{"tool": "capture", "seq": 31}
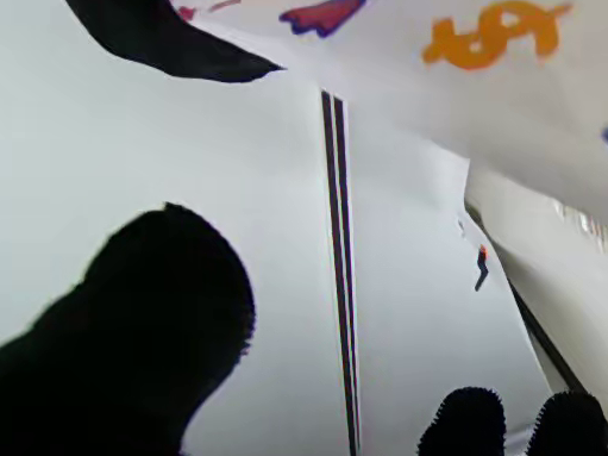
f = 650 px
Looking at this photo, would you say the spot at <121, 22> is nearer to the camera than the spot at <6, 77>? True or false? true
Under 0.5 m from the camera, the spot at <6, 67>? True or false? false
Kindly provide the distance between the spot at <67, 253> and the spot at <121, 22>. about 0.686 m
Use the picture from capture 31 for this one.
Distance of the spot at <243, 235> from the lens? about 0.931 m
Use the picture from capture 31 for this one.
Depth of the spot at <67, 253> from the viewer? about 0.894 m
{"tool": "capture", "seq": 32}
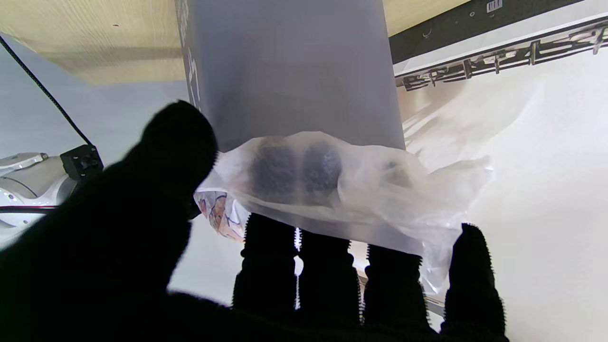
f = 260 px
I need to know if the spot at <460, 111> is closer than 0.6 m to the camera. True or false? true
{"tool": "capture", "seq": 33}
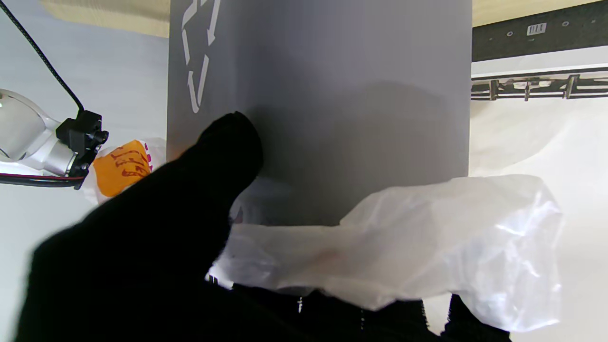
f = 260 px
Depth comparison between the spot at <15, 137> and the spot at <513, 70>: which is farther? the spot at <513, 70>
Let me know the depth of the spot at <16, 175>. about 0.315 m
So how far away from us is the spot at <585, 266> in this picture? about 0.353 m
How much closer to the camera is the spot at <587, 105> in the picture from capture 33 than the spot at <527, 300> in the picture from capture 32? 0.058 m
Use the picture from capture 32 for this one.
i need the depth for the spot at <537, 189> about 0.403 m
